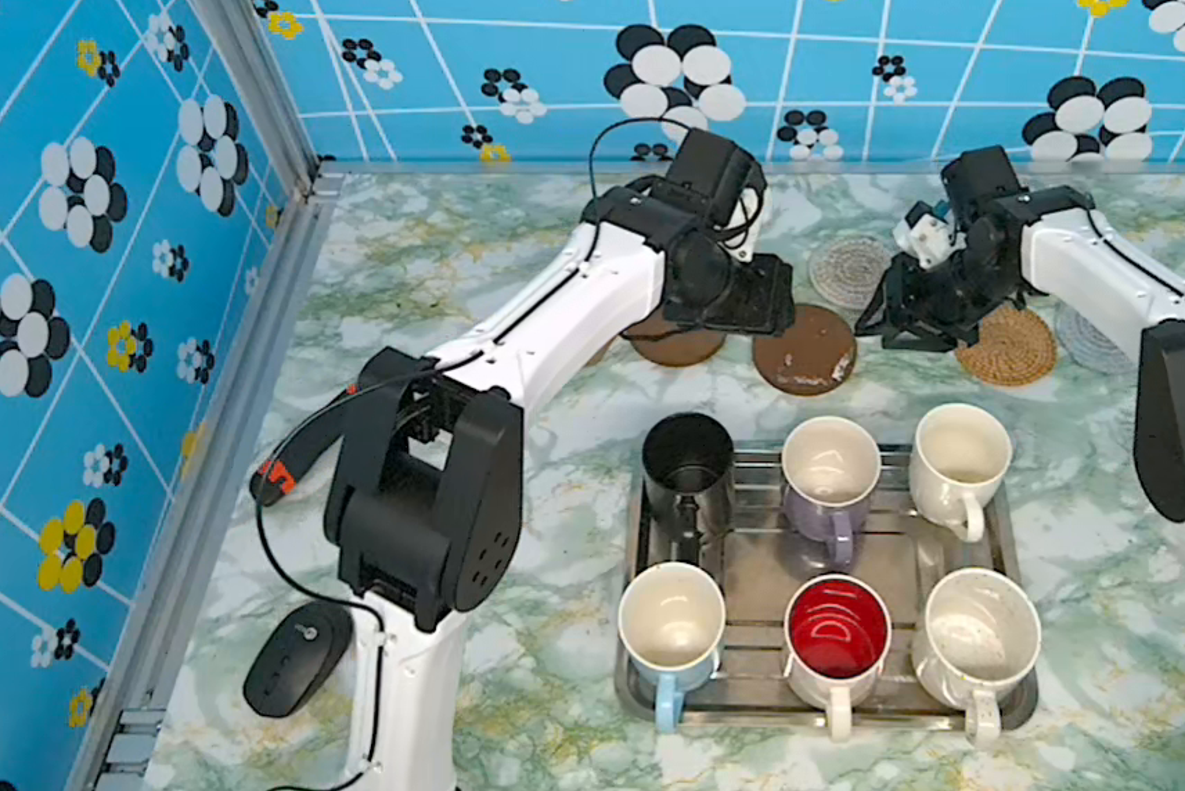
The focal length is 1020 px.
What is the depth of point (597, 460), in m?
0.98
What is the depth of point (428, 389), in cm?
55.9
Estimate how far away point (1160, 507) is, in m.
0.66
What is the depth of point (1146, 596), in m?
0.90
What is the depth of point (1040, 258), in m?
0.78
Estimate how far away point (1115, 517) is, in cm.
94.8
